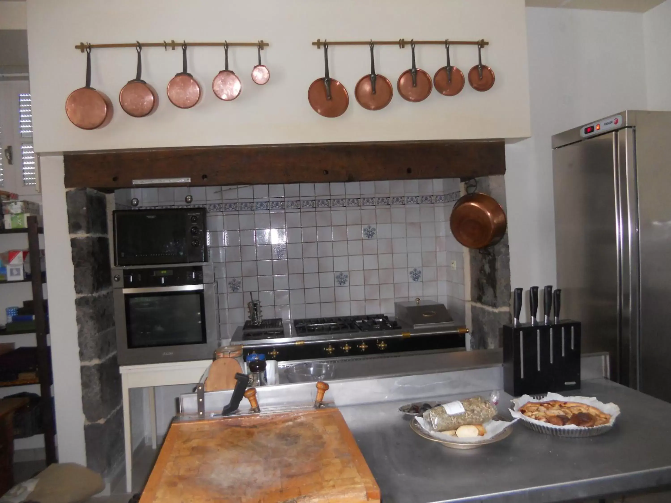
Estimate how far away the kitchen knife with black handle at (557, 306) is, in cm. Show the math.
Endpoints: (557, 288), (557, 323)
True size ≈ 11.4 cm
Size in pixels = 323 − 288 = 35 px
Focal length ≈ 480 px
Depth = focal length × true size ÷ size in pixels = 480 × 11.4 ÷ 35 = 156.3 cm
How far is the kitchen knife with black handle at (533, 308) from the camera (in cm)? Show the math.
Endpoints: (533, 286), (533, 325)
True size ≈ 13.3 cm
Size in pixels = 325 − 286 = 39 px
Depth = focal length × true size ÷ size in pixels = 480 × 13.3 ÷ 39 = 163.7 cm
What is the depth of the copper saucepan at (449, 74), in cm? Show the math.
Endpoints: (448, 42), (434, 87)
True size ≈ 22.5 cm
Size in pixels = √((448 − 434)² + (87 − 42)²) = 47 px
Depth = focal length × true size ÷ size in pixels = 480 × 22.5 ÷ 47 = 229.8 cm
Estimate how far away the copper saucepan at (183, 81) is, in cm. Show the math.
Endpoints: (181, 46), (199, 100)
True size ≈ 25.2 cm
Size in pixels = √((199 − 181)² + (100 − 46)²) = 57 px
Depth = focal length × true size ÷ size in pixels = 480 × 25.2 ÷ 57 = 212.2 cm
